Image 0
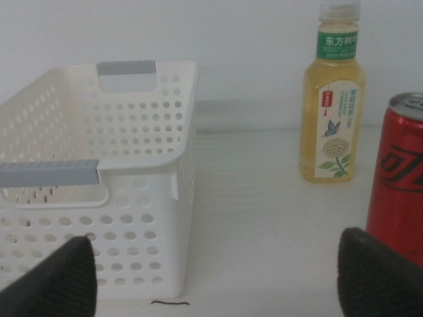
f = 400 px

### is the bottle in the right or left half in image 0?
right

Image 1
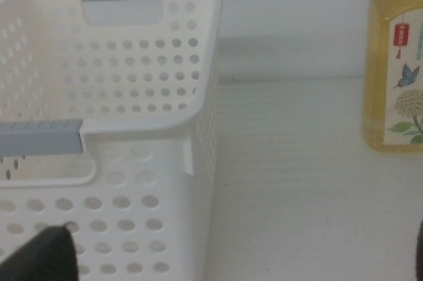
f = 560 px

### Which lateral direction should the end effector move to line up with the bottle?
right

